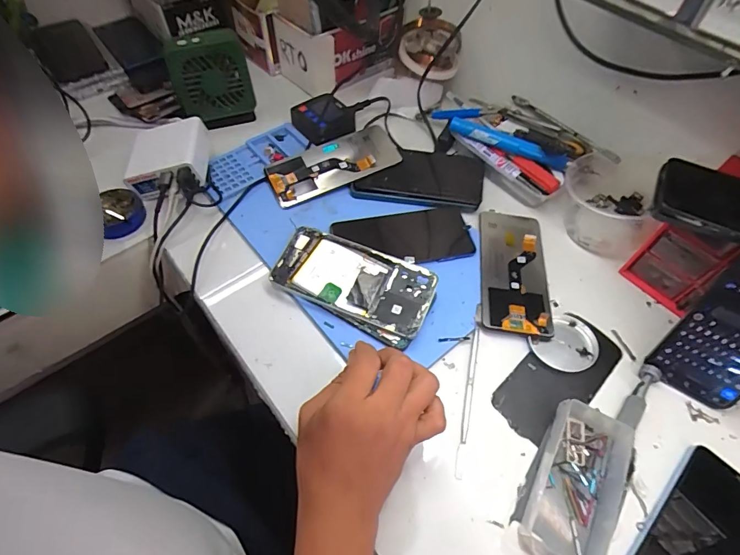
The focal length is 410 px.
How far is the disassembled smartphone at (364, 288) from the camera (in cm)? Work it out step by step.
Opposite edges: (285, 246), (426, 317)
Actual size parallel to the image plane ≈ 16.1 cm
Size in pixels = √((426 − 285)² + (317 − 246)²) = 158 px
Depth = focal length × actual size / size in pixels = 410 × 16.1 / 158 = 41.8 cm
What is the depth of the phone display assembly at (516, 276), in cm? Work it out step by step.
Opposite edges: (517, 215), (517, 334)
Actual size parallel to the image plane ≈ 13.1 cm
Size in pixels = 334 − 215 = 119 px
Depth = focal length × actual size / size in pixels = 410 × 13.1 / 119 = 45.1 cm
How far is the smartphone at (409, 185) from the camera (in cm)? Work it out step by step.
Opposite edges: (351, 183), (482, 199)
Actual size parallel to the image plane ≈ 16.1 cm
Size in pixels = √((482 − 351)² + (199 − 183)²) = 132 px
Depth = focal length × actual size / size in pixels = 410 × 16.1 / 132 = 50.0 cm
